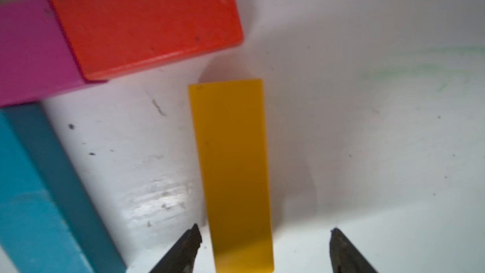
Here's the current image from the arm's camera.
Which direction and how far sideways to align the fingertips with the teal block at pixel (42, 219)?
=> Something like 8.9 centimetres left.
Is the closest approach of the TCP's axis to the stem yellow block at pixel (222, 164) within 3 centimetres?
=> no
